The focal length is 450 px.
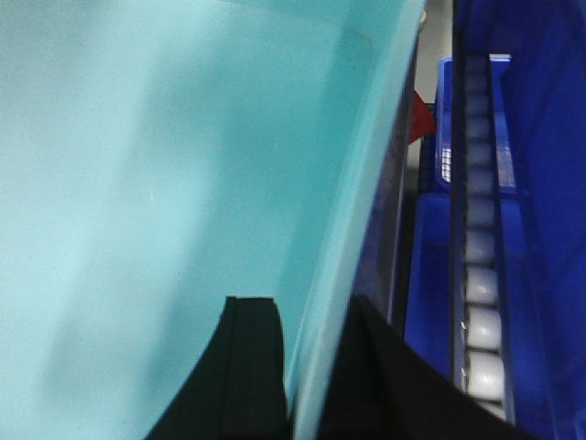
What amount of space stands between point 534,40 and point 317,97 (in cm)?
33.3

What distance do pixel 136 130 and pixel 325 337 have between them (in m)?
0.15

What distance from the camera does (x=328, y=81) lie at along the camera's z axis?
0.679 feet

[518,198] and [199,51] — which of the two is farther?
[518,198]

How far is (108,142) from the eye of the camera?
0.20 meters

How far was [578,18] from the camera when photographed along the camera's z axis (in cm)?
33.4

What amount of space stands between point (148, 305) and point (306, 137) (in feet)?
0.34

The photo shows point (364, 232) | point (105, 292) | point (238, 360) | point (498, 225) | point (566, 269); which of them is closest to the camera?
point (238, 360)

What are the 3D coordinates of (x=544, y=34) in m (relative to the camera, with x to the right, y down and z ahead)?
(0.224, -0.152, 0.405)

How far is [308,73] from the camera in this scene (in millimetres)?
207

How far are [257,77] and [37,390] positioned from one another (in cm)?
16.6

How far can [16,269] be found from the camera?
19.6 cm

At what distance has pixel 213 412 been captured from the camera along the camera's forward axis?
7.3 cm

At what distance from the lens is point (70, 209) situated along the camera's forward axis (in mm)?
199

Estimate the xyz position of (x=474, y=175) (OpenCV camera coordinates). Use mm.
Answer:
(185, -30, 460)

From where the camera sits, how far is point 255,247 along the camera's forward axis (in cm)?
20.1

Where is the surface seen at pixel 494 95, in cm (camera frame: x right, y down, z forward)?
(23.6, -12.8, 53.2)

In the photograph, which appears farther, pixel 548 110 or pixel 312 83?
pixel 548 110

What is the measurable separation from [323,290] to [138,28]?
16.7 cm

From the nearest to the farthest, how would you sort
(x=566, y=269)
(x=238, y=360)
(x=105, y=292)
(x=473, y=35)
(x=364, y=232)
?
(x=238, y=360) → (x=364, y=232) → (x=105, y=292) → (x=566, y=269) → (x=473, y=35)

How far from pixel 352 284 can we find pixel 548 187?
1.097 ft

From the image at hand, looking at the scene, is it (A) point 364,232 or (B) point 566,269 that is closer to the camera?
(A) point 364,232

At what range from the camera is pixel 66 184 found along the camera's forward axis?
200 mm
